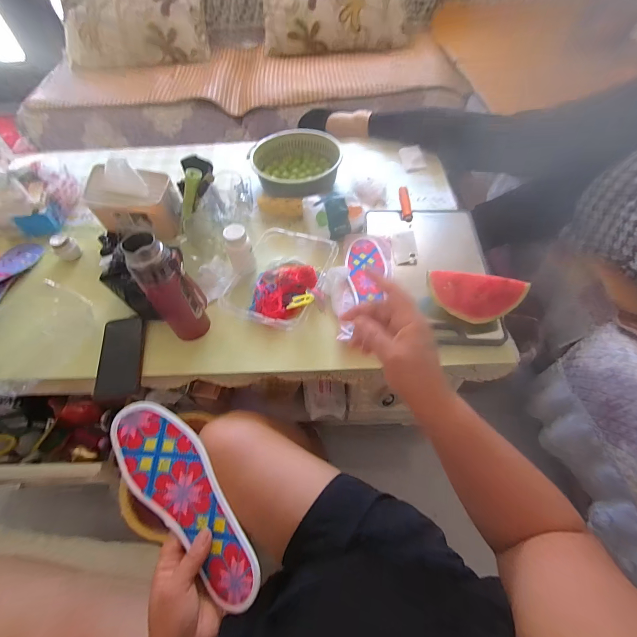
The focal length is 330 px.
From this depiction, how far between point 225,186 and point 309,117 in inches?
13.95

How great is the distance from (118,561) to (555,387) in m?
1.023

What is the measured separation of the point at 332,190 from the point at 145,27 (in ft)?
4.513

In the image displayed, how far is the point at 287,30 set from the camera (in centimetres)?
146.2

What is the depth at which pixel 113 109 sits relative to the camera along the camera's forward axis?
4.224 feet

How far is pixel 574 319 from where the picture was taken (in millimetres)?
853

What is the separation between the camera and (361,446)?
30.11 inches

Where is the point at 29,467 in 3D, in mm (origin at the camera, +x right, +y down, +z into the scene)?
(-670, 346, 746)

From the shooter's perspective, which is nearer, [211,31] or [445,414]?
[445,414]

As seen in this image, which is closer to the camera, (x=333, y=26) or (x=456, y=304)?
(x=456, y=304)

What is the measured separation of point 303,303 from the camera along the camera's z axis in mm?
582

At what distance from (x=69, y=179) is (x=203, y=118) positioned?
68.7 cm

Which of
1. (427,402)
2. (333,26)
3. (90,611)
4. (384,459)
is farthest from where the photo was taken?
(333,26)

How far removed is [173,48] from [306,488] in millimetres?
1878

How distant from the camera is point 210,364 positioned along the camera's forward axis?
1.928 feet

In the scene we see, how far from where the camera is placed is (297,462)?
52.2cm

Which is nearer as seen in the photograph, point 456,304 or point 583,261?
point 456,304

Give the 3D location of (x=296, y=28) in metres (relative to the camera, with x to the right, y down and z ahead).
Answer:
(-0.097, -1.285, 1.465)

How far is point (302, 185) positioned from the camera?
2.677 feet

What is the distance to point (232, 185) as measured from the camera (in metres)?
0.843

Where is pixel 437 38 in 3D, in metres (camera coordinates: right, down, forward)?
(0.607, -1.429, 1.690)

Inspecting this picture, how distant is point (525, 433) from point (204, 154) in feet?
4.090

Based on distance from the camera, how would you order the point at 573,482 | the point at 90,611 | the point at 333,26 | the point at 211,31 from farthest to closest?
the point at 211,31
the point at 333,26
the point at 573,482
the point at 90,611
